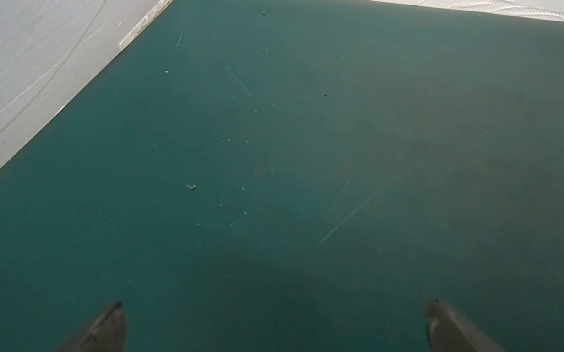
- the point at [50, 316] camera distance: 173 millimeters
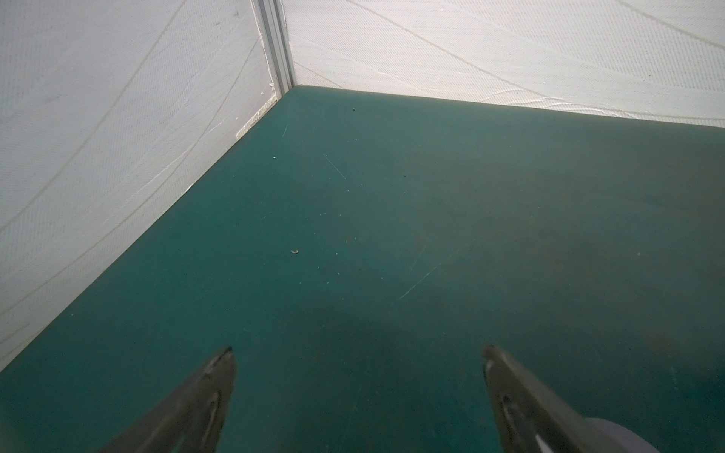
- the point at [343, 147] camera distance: 319 millimeters
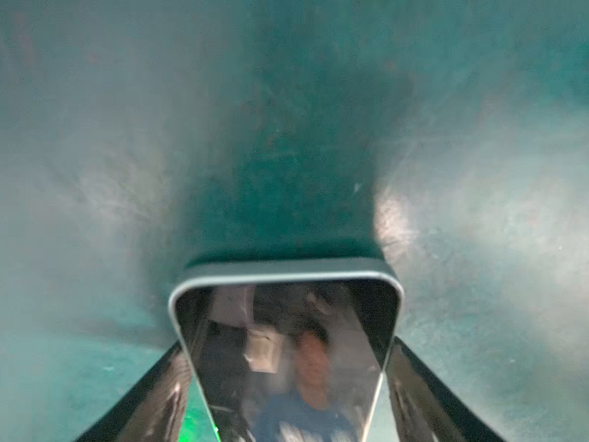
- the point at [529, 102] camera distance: 63 millimeters
